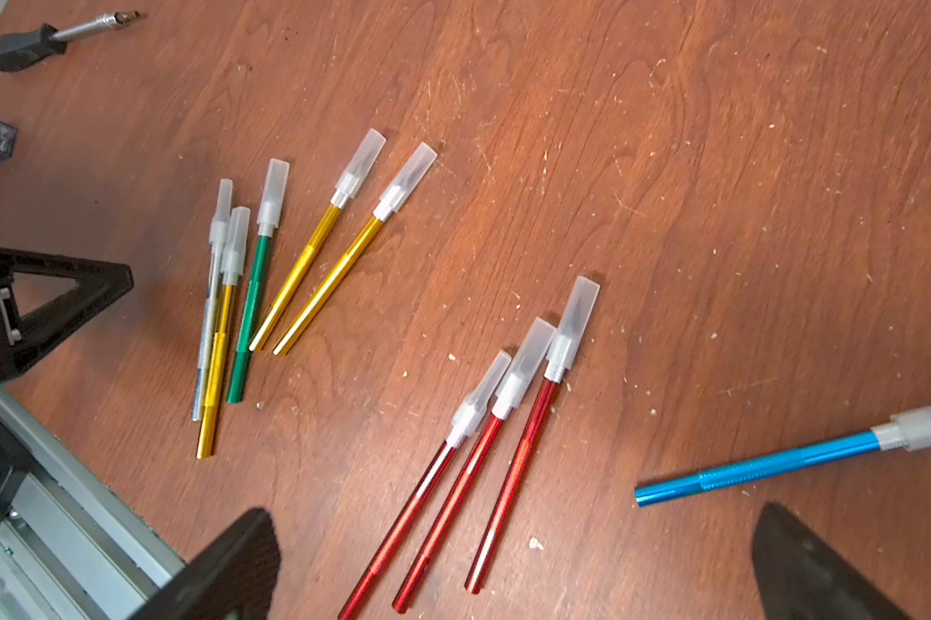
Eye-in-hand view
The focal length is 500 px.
### Distance of the translucent protective cap at pixel (582, 296) from the lens? Report lengths in inches. A rough figure will do. Leave out the unit.
9

### How far is the translucent protective cap at pixel (582, 296) displaced sideways from the gripper fingers? Report lengths in inches. A rough figure will do. Leave out the unit. Positive means left.
-1

